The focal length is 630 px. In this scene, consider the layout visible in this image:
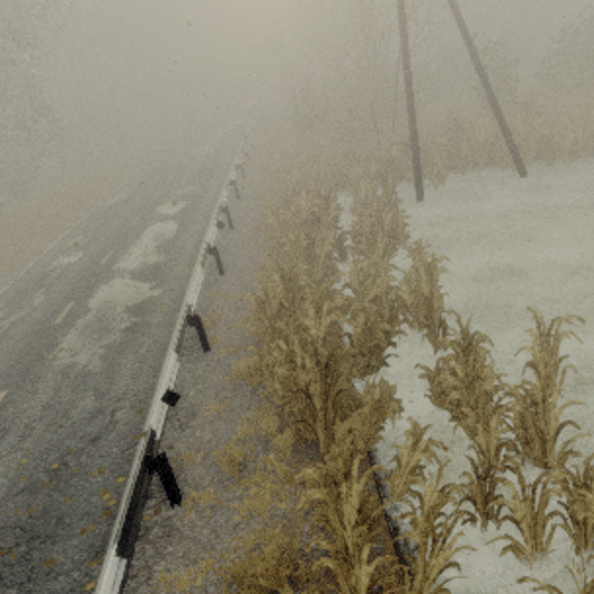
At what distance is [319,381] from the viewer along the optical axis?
895 centimetres

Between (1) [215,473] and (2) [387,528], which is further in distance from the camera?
(1) [215,473]

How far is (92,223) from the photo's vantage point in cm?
2907

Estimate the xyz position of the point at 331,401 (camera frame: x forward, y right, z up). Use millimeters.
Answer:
(9418, 519, -1551)

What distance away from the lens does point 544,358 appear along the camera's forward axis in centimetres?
975

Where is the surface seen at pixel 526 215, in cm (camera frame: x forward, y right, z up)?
(1871, 698, 249)

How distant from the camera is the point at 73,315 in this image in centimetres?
1751

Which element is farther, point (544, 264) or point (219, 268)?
point (219, 268)

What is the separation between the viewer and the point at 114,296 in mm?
18326

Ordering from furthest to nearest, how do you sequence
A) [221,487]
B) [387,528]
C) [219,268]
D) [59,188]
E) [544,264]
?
[59,188]
[219,268]
[544,264]
[221,487]
[387,528]

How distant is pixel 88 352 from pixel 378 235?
8198 millimetres

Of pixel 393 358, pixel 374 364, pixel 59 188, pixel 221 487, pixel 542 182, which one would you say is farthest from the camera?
pixel 59 188

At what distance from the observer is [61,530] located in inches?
361

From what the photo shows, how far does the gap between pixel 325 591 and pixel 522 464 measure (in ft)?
10.9

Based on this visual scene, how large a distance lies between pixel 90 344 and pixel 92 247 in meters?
10.2

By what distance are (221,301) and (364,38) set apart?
1457cm

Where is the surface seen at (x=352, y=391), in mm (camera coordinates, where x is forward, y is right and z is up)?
(11191, 1000, -1672)

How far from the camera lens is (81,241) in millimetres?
26122

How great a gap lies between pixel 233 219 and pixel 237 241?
3.16m

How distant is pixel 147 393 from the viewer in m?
12.5

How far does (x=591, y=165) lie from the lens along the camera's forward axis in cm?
2154

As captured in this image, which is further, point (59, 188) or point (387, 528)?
point (59, 188)

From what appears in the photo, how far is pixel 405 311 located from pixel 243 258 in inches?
284
